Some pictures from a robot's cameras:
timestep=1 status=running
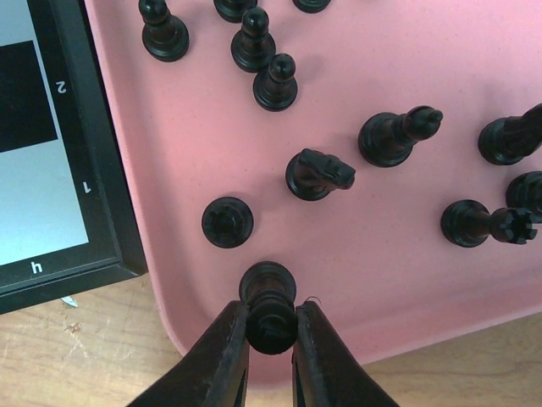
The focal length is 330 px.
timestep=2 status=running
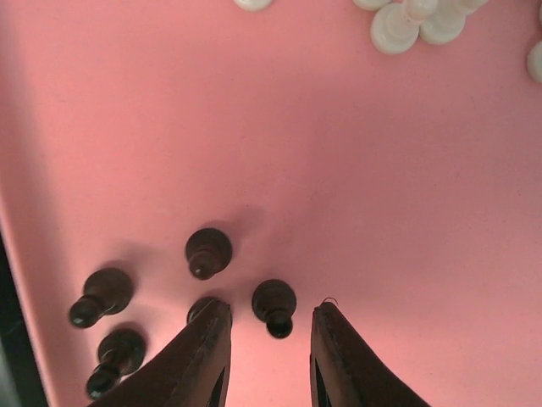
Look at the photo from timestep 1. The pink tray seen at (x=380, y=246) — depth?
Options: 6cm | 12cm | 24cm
12cm
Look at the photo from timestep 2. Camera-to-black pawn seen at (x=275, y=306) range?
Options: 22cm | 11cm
11cm
